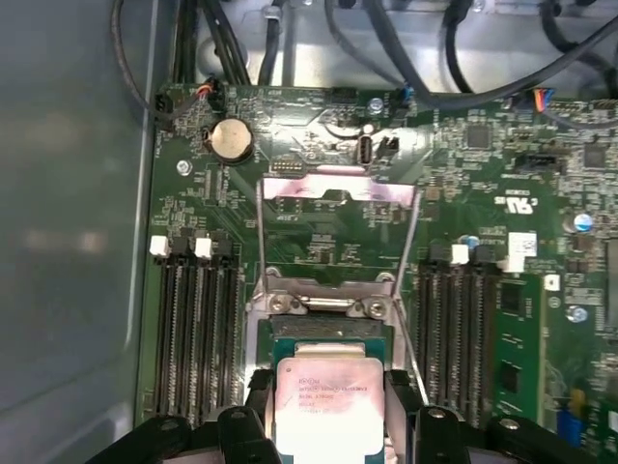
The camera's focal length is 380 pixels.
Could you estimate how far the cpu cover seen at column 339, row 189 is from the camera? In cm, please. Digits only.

18.8

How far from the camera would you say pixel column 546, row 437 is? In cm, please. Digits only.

9.9

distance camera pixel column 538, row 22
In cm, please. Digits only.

20.8

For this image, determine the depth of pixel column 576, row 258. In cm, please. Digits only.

18.4

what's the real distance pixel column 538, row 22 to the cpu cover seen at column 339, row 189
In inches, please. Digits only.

5.8

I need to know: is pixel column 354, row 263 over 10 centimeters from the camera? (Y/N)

Y

